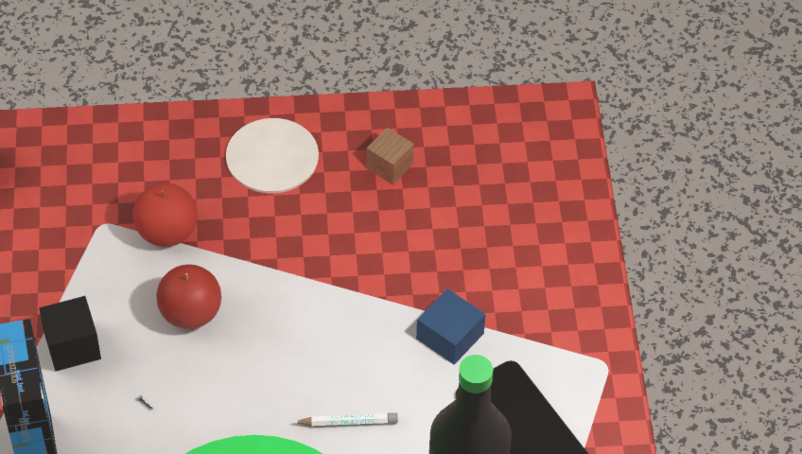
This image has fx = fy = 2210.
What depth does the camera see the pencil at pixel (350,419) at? 2.27 m
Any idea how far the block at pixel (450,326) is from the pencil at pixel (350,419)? 0.14 m
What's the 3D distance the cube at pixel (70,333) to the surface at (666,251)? 1.49 m
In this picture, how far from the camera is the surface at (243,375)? 2.31 m
